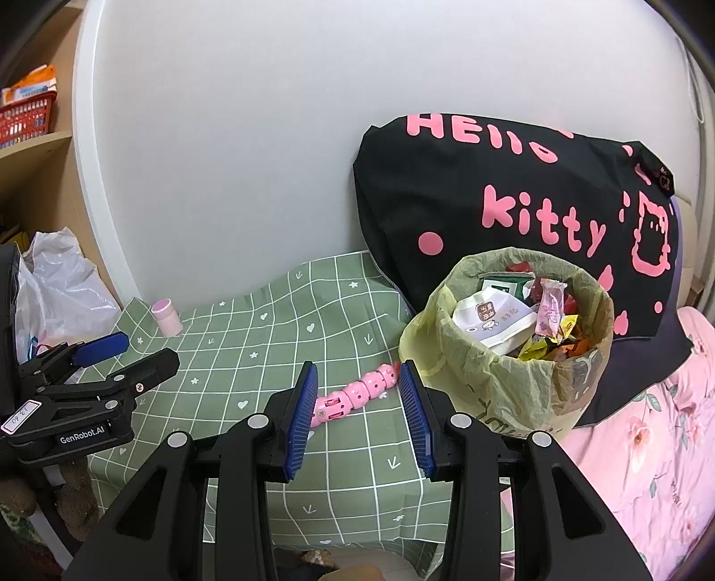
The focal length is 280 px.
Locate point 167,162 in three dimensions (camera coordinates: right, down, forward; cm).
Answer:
(-34.7, -24.9, 37.6)

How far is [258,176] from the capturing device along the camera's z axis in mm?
423

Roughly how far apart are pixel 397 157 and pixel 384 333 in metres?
0.261

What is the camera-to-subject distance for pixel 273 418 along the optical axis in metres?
0.081

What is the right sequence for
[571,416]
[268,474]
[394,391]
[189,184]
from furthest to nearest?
[189,184] > [394,391] > [571,416] > [268,474]

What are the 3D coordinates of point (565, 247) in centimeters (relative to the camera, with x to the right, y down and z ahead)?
(34.7, -8.7, 36.3)

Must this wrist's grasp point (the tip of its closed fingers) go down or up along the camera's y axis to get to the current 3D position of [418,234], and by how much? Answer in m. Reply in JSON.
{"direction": "up", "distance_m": 0.131}

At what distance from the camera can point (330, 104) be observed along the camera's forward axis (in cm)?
37.1

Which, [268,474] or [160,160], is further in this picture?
[160,160]

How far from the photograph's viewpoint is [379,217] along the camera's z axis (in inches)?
16.06

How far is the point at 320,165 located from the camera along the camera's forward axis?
1.399 feet

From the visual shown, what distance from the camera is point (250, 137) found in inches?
15.12

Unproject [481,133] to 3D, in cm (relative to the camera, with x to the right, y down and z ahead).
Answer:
(19.4, -26.0, 34.8)

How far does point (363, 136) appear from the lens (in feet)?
1.279

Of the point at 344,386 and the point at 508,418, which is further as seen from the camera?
the point at 344,386

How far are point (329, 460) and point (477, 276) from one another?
292 mm

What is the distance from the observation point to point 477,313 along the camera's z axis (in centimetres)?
30.3

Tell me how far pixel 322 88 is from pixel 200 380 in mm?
507

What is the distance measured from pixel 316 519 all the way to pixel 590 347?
1.156 ft

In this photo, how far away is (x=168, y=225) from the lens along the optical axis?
43.9 cm

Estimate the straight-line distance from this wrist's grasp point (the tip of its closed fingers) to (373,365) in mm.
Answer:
259

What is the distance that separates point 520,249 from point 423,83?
1.046ft

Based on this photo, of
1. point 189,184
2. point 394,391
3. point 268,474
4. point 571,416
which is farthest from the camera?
point 189,184

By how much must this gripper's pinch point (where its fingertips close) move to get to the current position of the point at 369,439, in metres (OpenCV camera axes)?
(0.012, 0.119, 0.153)

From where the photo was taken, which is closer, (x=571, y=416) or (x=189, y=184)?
(x=571, y=416)

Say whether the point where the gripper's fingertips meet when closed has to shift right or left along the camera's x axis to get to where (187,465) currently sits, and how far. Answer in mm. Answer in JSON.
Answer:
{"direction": "left", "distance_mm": 47}

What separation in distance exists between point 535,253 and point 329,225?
34.5 centimetres
